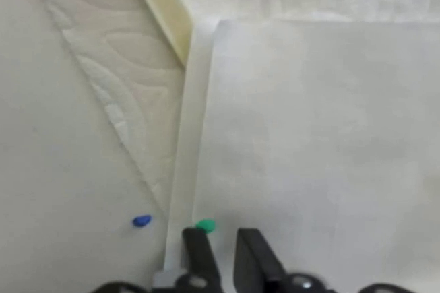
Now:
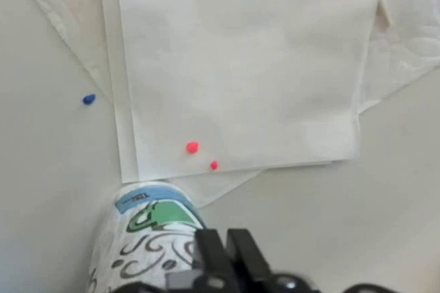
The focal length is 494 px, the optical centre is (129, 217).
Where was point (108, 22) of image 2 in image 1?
[185, 126]
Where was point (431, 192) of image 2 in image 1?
out of view
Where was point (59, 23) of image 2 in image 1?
[119, 118]
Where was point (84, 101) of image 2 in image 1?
[134, 223]
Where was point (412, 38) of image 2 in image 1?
out of view
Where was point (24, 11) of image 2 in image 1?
[74, 96]
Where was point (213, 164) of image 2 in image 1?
out of view
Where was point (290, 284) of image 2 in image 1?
on the gripper
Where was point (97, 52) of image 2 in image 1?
[163, 162]
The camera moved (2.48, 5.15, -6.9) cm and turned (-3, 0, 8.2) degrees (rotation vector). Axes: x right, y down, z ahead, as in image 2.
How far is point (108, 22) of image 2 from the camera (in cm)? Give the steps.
Same point in image 1: (185, 126)
Lens distortion: small
Without the rotation = (185, 126) rotated by (3, 0, -8.2) degrees = (170, 92)
Shift in y = 92 − 22 = 70 px
Pixels from centre = 92 − 217 = -125 px
Depth = (focal length × move down − pixels from centre × move ahead) ÷ shift = (494 × 5.15 − (-125) × (-6.9)) ÷ 70 = (2544.1 − 862.5) ÷ 70 = 1681.6 ÷ 70 = 24.0 cm
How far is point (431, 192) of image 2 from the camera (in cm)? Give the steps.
Same point in image 1: out of view, so can't triangulate
Depth by eye ≈ 30.7 cm
